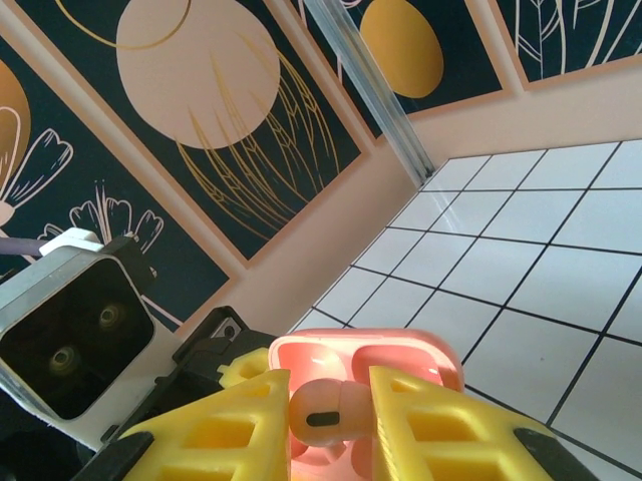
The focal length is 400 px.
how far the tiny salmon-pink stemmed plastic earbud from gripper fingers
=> about 0.7 centimetres
